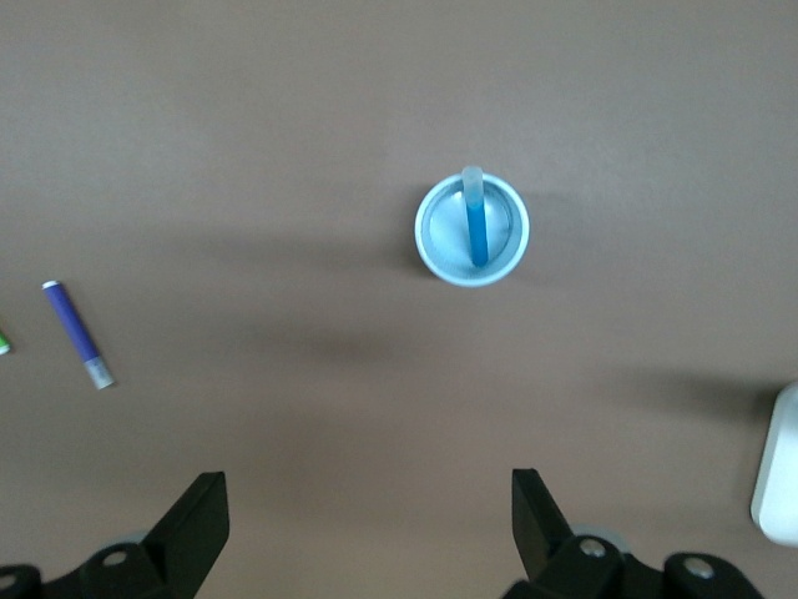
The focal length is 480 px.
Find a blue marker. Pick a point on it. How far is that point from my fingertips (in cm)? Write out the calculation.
Where the fingertips would meet: pixel (370, 477), depth ~ 16.4 cm
Blue marker: pixel (56, 293), depth ~ 53.1 cm
Forward = object depth - fingertip depth = 53.1 - 16.4 = 36.7 cm
Right of the fingertips ~ -37.3 cm
Down from the fingertips ~ -6.8 cm
Total distance = sqrt(forward**2 + right**2 + down**2) = sqrt(36.7**2 + (-37.3)**2 + (-6.8)**2) = 52.8 cm
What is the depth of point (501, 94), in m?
0.450
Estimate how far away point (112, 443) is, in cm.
57.5
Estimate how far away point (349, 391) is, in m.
0.525
